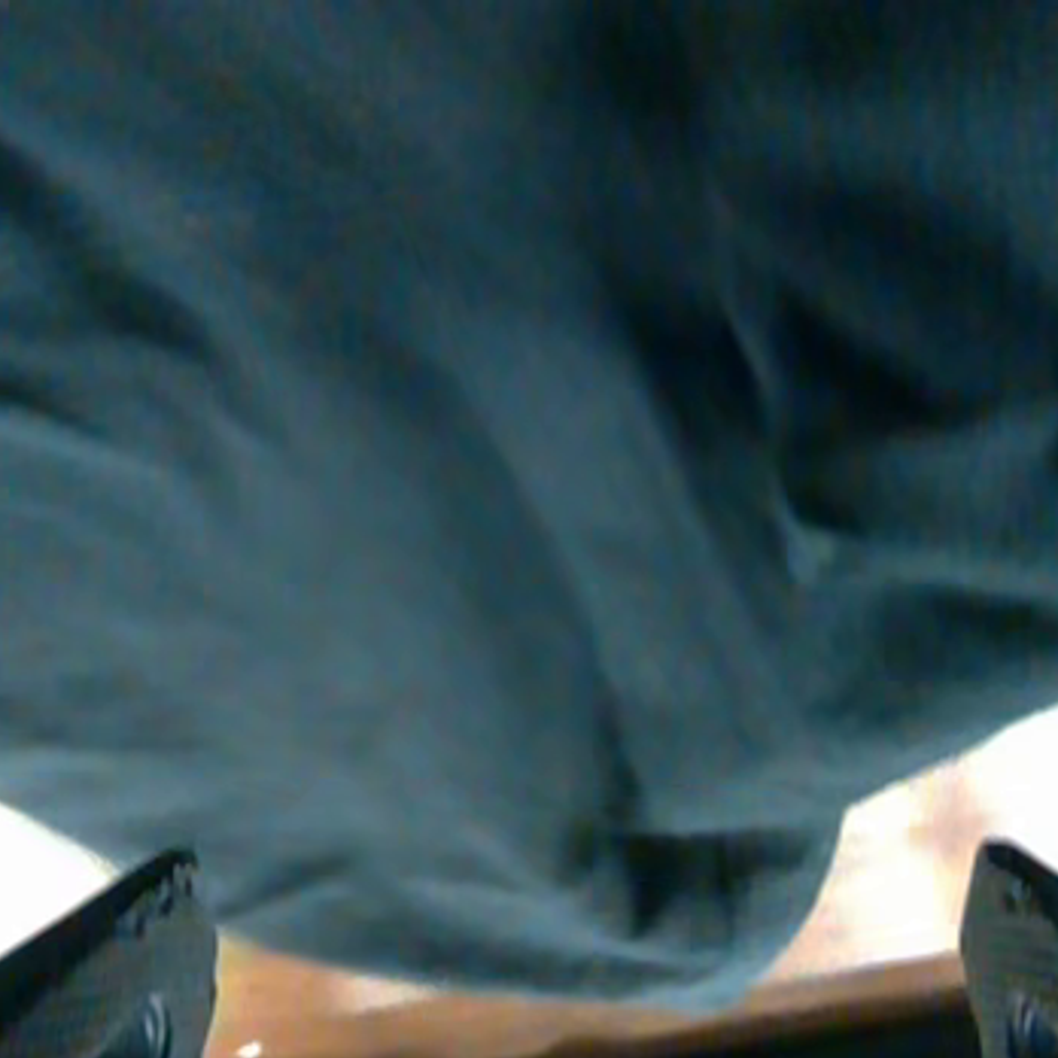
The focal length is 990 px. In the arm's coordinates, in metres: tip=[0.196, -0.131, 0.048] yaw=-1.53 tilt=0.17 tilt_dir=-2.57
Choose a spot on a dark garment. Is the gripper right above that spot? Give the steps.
Dark garment: at (427, 439)
Where the gripper would land: (557, 564)
Error right in the image: about -0.017 m
Error up in the image: about 0.021 m
Image right, in the arm's axes = (cos(yaw), sin(yaw)) = (cos(-1.53), sin(-1.53)) = (0.041, -0.999)
Image up, in the arm's axes = (-sin(yaw), cos(yaw)) = (0.999, 0.041)
Move = error right * image right + error up * image up = -0.017 * (0.041, -0.999) + 0.021 * (0.999, 0.041) = (0.020, 0.018) m
New position = tip + move = (0.196, -0.131) + (0.020, 0.018) = (0.216, -0.113) m
Distance to move = sqrt(0.020^2 + 0.018^2) = 0.027 m
Lined up (within 0.02 m)? 0.027 >= 0.02, so no
